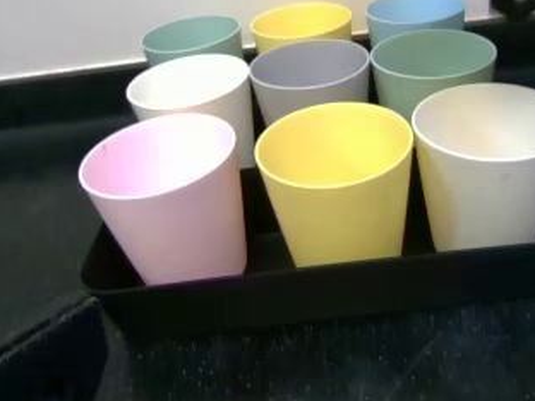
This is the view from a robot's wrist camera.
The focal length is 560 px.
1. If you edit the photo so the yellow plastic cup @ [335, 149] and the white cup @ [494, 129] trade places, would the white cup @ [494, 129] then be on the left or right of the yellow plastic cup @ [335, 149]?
left
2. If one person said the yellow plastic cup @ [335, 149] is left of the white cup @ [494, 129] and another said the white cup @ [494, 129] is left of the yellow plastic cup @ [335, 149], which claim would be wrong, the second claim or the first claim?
the second claim
